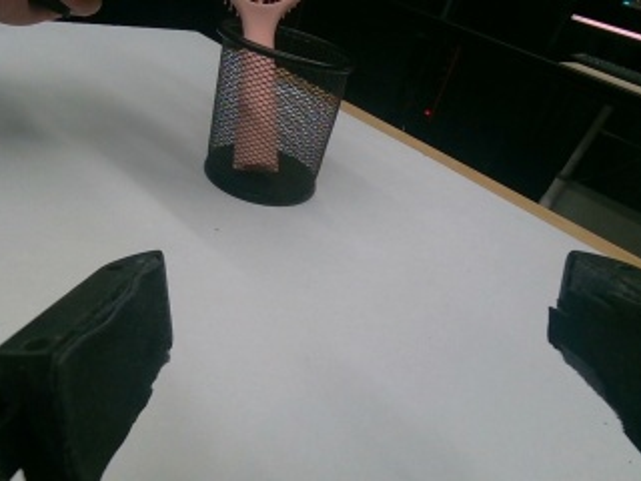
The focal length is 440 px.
- Would the cup at (293, 111) go between two walls 11 cm apart?
= yes
- Give me the depth of the pink handle at (253, 121). (in centimetres) Number only.
= 26.7
- How far from the camera would you say the cup at (293, 111) is (centimetres)? Number only.
= 26.3
- Figure out the length of the cup at (293, 111). (in centimetres) Number only.
= 12.4
